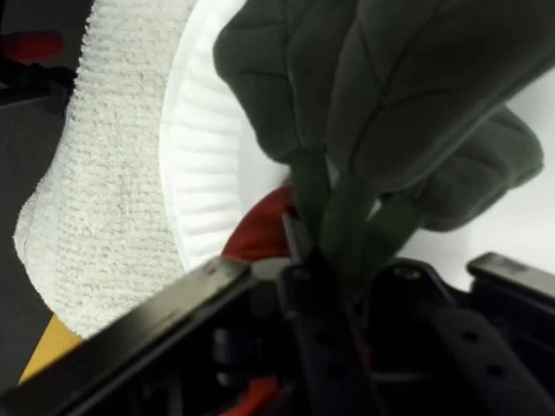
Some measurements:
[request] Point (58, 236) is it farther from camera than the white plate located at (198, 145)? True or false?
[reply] True
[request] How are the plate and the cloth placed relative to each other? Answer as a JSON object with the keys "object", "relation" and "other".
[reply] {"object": "cloth", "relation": "next to", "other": "plate"}
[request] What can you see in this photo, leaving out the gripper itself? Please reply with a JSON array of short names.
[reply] ["green fabric leaves", "red object partly hidden behind the gripper", "white plate", "white cloth", "yellow-orange object at the edge", "dark surface"]
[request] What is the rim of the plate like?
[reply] The rim has a pattern of fluted ridges.
